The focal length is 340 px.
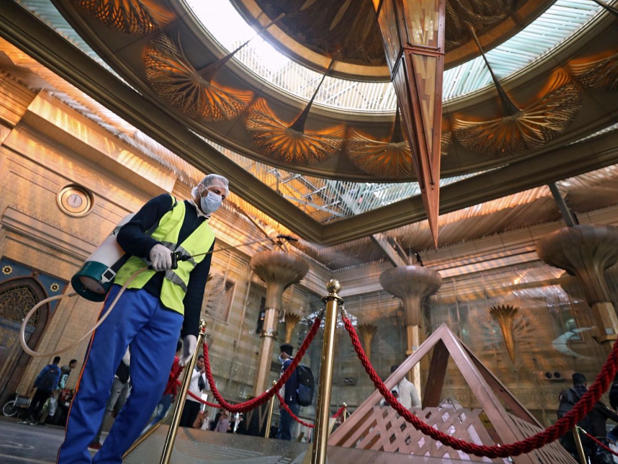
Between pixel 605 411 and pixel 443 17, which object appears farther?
pixel 605 411

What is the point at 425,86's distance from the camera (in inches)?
107

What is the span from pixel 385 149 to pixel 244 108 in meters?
2.20

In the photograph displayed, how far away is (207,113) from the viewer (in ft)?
16.0

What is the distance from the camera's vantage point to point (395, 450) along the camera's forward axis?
6.57ft

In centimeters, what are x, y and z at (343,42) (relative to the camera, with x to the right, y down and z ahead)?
(45, -255, 465)

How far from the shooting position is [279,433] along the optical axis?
4892 millimetres

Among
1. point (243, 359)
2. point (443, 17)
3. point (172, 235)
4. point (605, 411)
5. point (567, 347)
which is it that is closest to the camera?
point (172, 235)

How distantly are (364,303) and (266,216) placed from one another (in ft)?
13.0

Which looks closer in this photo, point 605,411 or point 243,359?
point 605,411

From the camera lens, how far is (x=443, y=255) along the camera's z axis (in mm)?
9556

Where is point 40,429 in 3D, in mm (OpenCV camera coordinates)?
(-3090, 2267, 3796)

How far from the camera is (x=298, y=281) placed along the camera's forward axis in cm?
919

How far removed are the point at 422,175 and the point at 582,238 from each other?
501 cm

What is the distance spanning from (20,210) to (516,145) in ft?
28.4

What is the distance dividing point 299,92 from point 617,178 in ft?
20.9

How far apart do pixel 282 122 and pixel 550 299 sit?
6.39 meters

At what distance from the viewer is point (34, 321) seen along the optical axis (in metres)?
6.33

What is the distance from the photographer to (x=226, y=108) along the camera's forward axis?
192 inches

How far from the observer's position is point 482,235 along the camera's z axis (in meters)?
8.98

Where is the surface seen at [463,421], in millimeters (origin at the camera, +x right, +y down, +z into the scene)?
(859, 1060, 1961)

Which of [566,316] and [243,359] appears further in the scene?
[243,359]

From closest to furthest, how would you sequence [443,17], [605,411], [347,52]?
[443,17]
[605,411]
[347,52]
